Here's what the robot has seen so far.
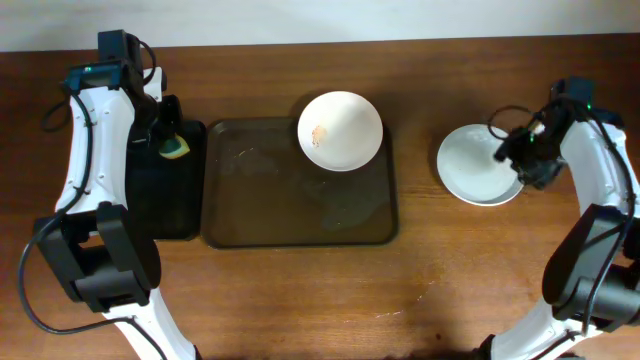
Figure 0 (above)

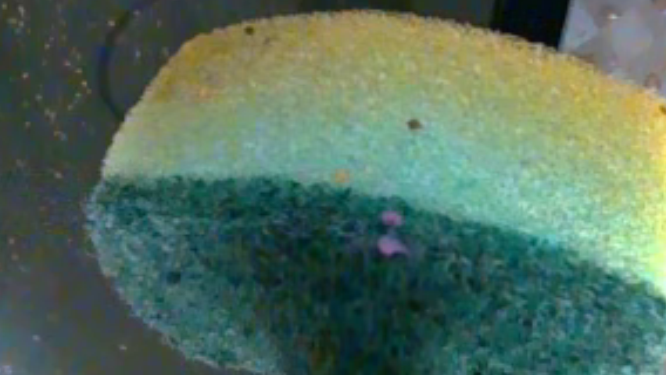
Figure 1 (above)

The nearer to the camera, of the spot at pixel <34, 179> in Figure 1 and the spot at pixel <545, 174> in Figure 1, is the spot at pixel <545, 174> in Figure 1.
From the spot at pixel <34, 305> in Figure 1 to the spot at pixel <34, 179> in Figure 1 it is 40 mm.
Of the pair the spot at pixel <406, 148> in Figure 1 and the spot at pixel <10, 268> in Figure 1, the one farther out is the spot at pixel <10, 268> in Figure 1.
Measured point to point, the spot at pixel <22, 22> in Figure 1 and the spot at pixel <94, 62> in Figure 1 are 22 mm apart.
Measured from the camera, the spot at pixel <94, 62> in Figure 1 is 222 mm away.
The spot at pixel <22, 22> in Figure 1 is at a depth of 219 mm.
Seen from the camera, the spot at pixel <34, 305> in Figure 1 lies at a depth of 243 mm.
